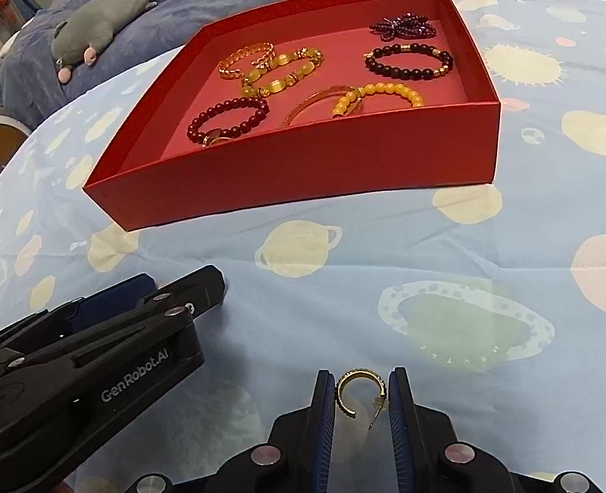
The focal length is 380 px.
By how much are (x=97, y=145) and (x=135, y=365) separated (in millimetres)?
366

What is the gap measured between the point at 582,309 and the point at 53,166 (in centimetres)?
54.6

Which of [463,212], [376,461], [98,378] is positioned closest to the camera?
[98,378]

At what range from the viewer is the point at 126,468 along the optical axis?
15.0 cm

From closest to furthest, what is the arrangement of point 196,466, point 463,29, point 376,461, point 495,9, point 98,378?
point 98,378, point 376,461, point 196,466, point 463,29, point 495,9

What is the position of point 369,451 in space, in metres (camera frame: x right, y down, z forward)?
(0.023, 0.076, 0.124)

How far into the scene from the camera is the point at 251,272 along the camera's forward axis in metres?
0.190

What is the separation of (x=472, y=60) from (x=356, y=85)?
100 millimetres

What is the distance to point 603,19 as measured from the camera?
258 mm

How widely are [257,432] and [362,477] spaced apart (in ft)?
0.157

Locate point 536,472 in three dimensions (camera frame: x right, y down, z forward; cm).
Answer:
(8.1, 7.9, 9.7)

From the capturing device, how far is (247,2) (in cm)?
78.3

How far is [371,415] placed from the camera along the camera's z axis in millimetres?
132

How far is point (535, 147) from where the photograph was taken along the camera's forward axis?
0.180 metres

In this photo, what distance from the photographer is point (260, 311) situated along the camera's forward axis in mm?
176

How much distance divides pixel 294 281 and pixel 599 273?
0.467ft

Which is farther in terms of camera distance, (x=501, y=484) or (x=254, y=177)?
(x=254, y=177)

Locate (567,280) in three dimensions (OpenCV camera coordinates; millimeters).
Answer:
(112, 12, 133)

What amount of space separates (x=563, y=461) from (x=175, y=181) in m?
0.226

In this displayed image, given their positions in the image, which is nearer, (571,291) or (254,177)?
(571,291)

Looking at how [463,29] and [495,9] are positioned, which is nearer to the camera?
[463,29]

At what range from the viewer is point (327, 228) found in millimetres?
189

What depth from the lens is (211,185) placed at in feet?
0.666
